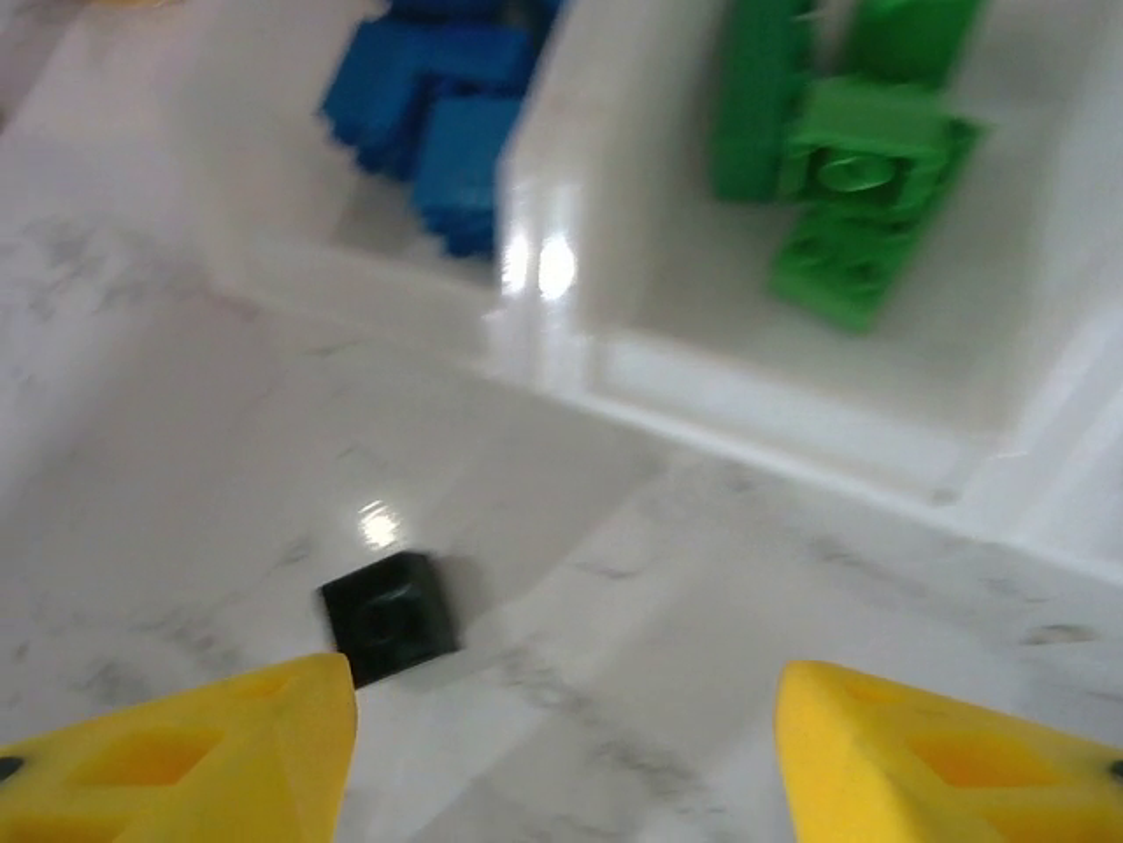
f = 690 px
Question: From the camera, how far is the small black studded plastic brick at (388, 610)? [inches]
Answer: Estimated at 7.8 inches.

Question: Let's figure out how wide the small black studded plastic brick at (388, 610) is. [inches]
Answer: Close to 1.3 inches.

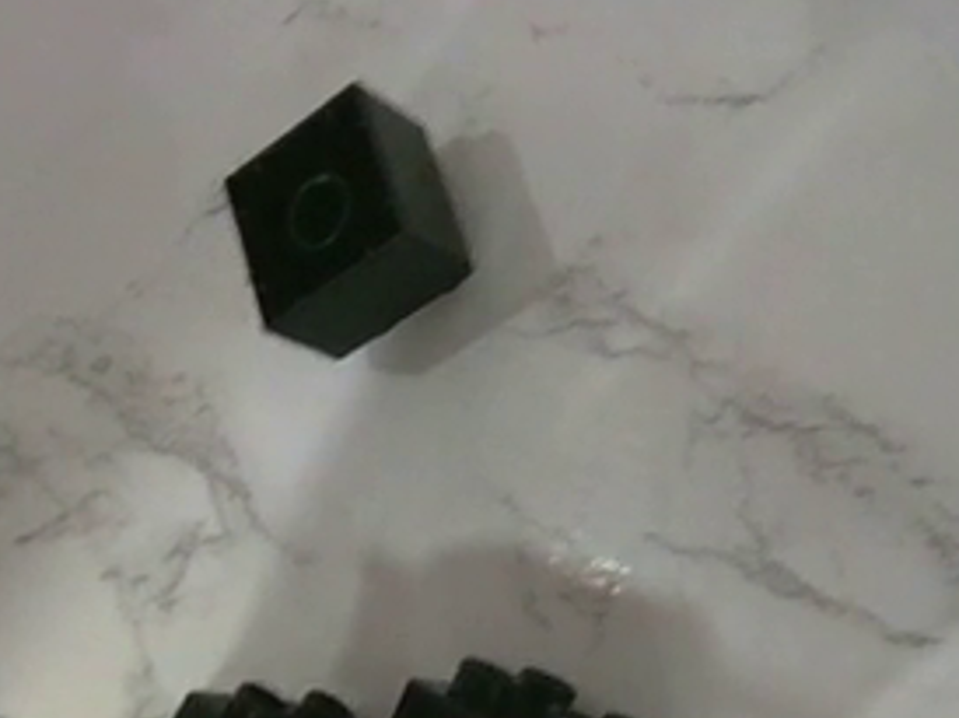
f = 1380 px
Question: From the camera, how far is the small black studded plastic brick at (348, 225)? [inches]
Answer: Estimated at 8.7 inches.

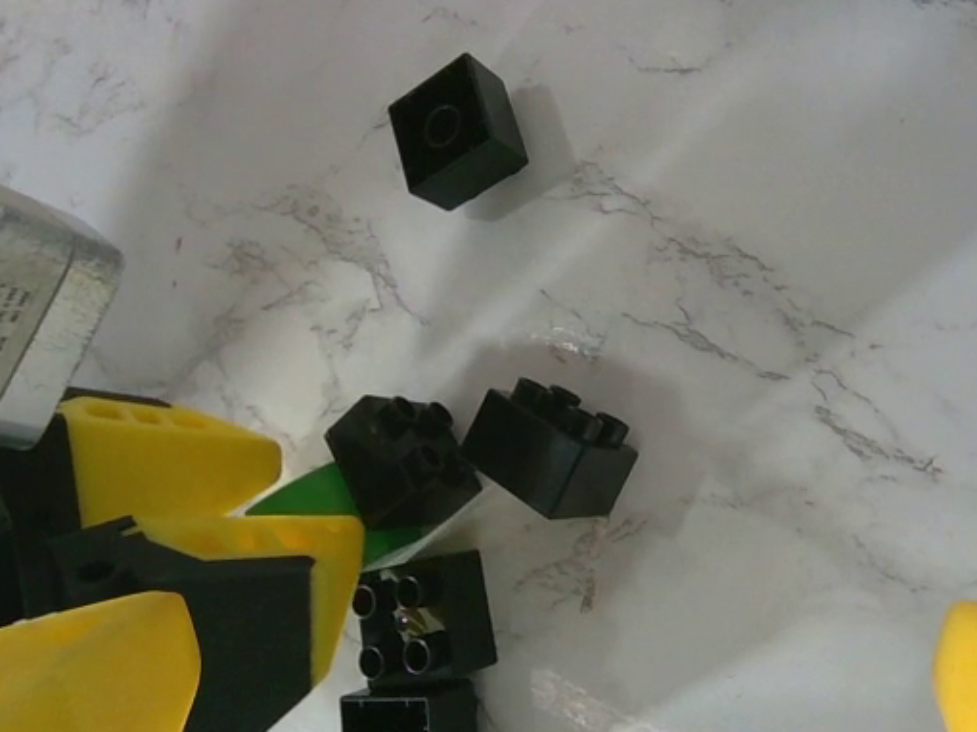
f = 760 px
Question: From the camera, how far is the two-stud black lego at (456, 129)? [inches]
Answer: Estimated at 8.5 inches.

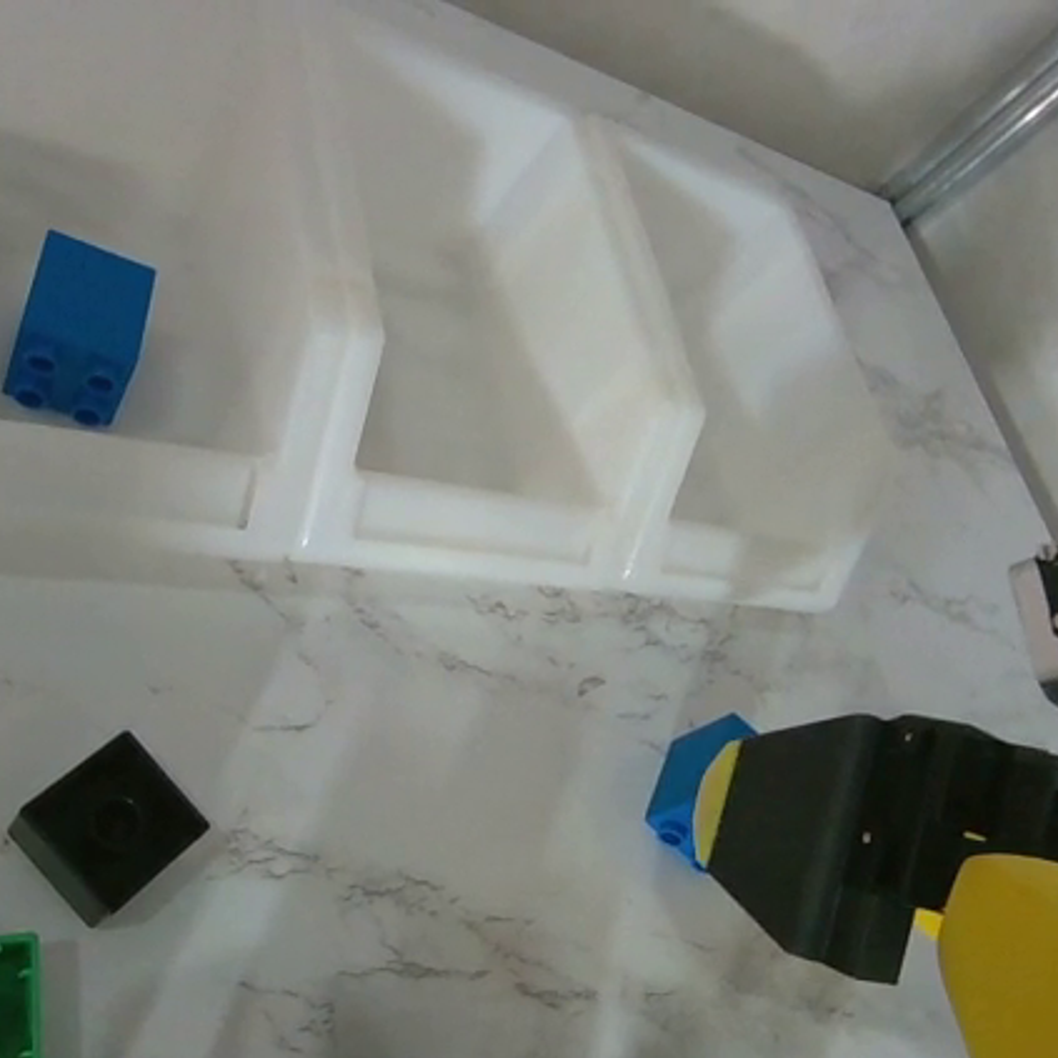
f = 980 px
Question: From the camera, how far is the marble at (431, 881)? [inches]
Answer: Estimated at 11.3 inches.

